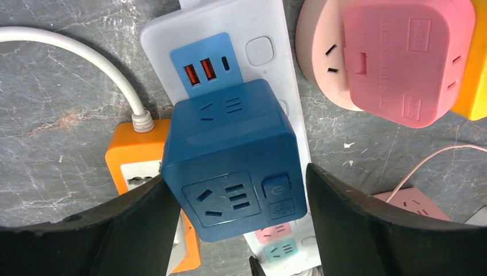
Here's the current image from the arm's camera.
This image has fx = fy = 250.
If objects are stored in an array ordered by image column, with index 0 at the left, which gets the last index: the white power strip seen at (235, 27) or the pink round socket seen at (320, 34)? the pink round socket
Counting objects from the left edge of the photo, would the pink round socket be counted before the orange socket block seen at (134, 148)? no
Trading the positions of the orange socket block seen at (134, 148) and the white power strip, which of them, the orange socket block seen at (134, 148) or the white power strip, moves to the right? the orange socket block
If the gripper ignored the item closer to the image's top edge, which of the blue cube plug or the white power strip would it pick? the blue cube plug
At a constant speed, which of the orange socket block seen at (134, 148) or the blue cube plug would the camera reach later if heading straight for it? the orange socket block
